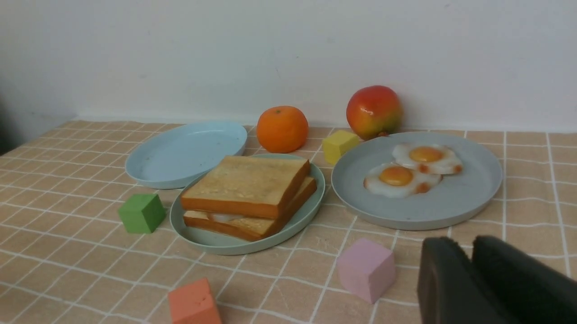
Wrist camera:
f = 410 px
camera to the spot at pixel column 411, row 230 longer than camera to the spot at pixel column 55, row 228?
No.

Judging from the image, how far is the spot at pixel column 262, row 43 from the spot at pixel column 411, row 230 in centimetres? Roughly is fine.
38 cm.

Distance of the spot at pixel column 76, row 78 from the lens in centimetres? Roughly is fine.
86 cm.

